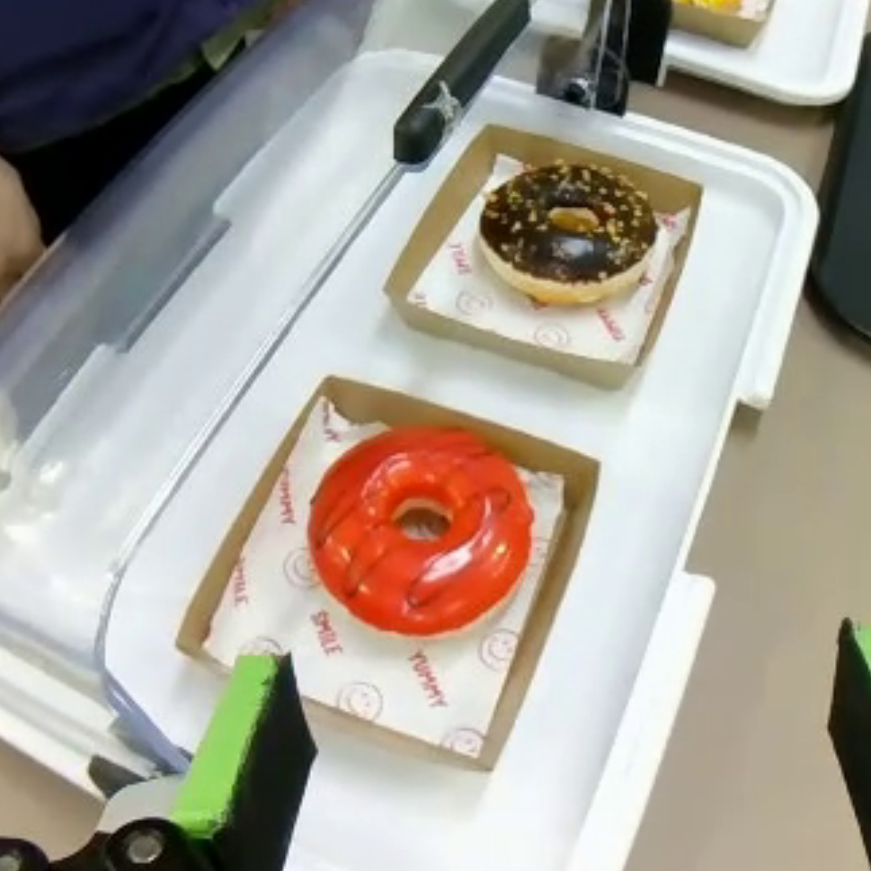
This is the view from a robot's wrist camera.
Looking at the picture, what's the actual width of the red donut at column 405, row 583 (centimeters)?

approx. 8.8 centimeters

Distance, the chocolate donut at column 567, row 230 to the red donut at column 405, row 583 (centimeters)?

approx. 20.7 centimeters

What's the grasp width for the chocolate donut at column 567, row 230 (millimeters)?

approx. 90 millimeters

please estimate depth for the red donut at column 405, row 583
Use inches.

approx. 14.5 inches

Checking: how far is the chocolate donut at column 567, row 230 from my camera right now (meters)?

approx. 0.488 meters

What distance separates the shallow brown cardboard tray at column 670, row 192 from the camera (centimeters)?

approx. 53.5 centimeters

